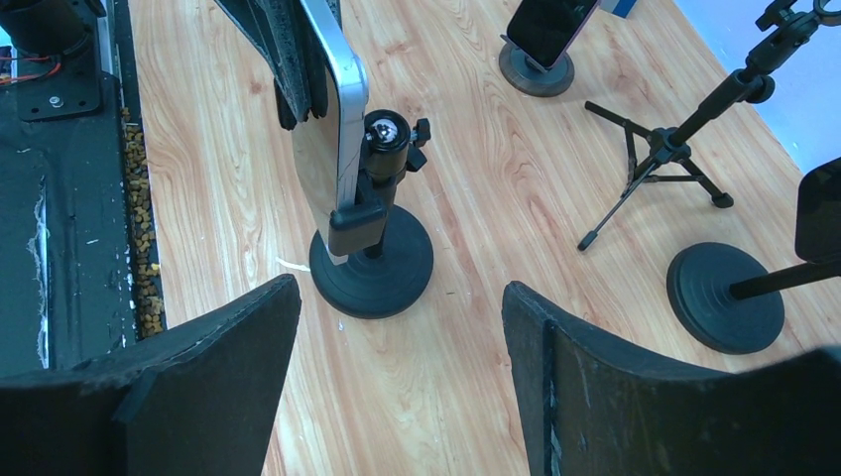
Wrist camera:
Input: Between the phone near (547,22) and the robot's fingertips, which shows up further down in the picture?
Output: the robot's fingertips
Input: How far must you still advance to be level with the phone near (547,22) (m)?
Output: about 0.37 m
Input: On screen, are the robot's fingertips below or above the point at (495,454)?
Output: above
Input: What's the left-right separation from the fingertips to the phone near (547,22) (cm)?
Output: right 14 cm
